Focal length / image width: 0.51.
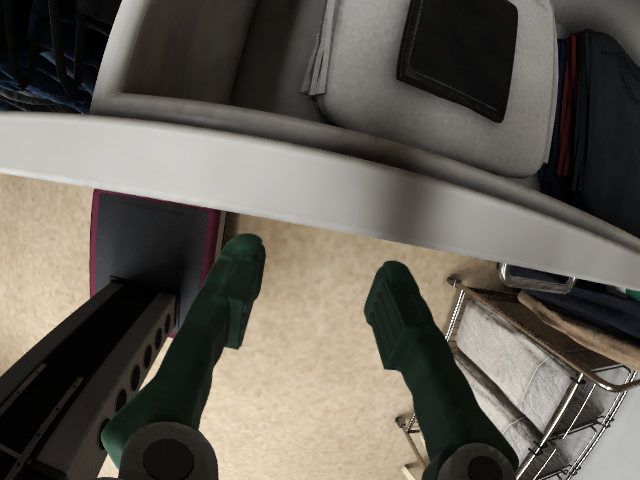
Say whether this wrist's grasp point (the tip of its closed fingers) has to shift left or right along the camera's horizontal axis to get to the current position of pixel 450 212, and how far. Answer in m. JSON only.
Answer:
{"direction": "right", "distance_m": 0.031}

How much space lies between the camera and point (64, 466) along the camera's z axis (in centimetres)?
23.9

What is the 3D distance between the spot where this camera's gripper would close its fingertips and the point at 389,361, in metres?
0.046

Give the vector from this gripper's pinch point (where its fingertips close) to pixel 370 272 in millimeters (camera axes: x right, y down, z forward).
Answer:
(183, 100, 1022)

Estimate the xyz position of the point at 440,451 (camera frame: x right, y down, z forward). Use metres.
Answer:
(0.032, 0.055, 0.069)

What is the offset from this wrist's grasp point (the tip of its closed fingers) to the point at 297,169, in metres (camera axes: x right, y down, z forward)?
(-0.003, -0.031, -0.072)

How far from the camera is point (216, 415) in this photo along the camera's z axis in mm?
1206

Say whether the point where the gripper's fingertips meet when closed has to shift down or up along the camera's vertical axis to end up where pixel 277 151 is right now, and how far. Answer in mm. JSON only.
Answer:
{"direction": "up", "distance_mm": 34}

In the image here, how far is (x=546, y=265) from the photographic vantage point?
0.255 feet

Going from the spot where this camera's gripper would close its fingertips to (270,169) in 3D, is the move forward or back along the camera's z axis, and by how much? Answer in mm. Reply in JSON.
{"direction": "back", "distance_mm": 73}

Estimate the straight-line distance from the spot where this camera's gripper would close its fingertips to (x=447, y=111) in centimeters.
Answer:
16.3

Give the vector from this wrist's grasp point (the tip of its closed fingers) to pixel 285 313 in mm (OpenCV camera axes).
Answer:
(-123, 247, 1010)

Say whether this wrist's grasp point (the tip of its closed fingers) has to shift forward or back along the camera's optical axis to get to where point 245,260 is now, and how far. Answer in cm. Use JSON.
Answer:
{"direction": "back", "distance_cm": 2.0}

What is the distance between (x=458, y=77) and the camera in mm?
193

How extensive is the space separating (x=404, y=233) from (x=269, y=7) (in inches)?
11.33

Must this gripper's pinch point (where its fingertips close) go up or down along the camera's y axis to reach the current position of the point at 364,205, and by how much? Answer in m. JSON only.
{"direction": "up", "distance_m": 0.024}

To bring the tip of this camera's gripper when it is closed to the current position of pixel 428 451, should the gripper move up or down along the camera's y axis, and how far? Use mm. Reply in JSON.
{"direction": "down", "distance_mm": 42}

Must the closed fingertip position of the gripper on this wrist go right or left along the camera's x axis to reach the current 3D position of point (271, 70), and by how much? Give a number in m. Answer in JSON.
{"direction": "left", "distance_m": 0.042}

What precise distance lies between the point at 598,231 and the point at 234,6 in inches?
9.88

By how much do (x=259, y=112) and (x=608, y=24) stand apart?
467 mm
